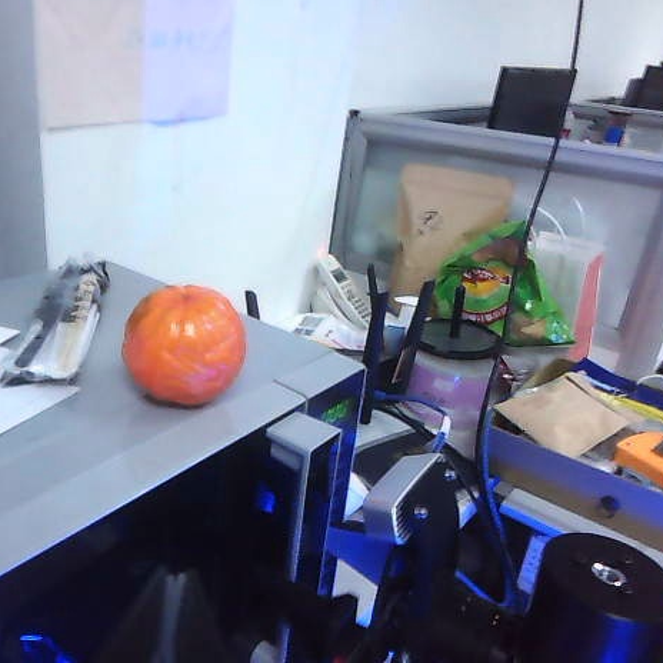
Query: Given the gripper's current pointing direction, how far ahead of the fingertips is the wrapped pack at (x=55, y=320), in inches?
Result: 14.3
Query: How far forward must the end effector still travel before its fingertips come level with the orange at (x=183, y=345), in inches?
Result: 10.0
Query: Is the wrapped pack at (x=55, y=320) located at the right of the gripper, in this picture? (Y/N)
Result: N
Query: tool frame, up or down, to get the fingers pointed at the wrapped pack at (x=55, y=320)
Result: down
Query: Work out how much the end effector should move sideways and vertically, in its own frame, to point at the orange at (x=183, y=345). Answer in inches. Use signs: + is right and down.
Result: -1.0, 4.4
